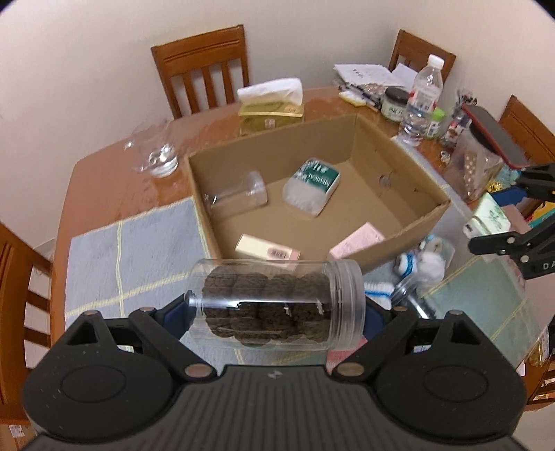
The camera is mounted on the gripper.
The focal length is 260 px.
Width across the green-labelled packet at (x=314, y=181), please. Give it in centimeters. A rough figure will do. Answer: Approximately 7 centimeters.
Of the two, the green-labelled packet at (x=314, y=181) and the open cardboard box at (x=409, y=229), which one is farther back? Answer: The green-labelled packet.
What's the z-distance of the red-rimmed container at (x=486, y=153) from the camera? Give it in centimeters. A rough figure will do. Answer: Approximately 33 centimeters.
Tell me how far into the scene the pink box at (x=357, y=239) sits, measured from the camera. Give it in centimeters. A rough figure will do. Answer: Approximately 33 centimeters.
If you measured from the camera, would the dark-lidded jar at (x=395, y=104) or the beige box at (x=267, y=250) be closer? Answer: The beige box.
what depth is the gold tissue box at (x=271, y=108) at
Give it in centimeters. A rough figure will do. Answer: Approximately 48 centimeters.
